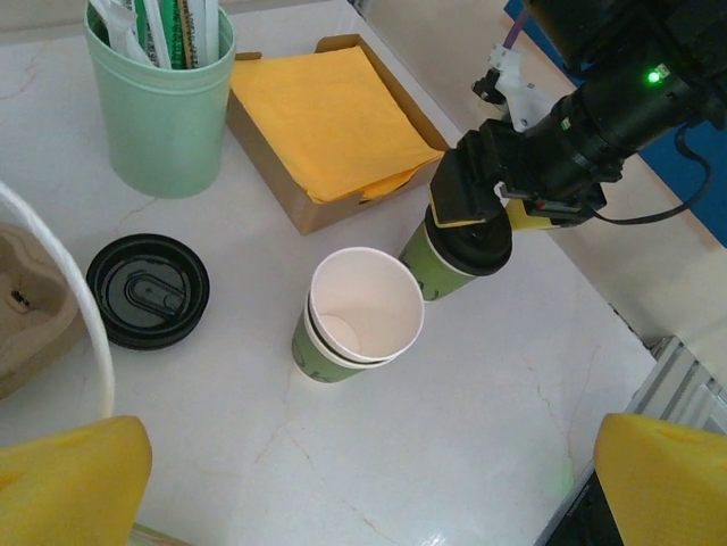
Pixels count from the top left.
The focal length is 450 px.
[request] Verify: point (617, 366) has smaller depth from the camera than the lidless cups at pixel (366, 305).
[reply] no
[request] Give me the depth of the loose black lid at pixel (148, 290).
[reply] roughly 363 millimetres
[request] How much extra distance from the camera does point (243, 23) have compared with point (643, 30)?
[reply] roughly 354 millimetres
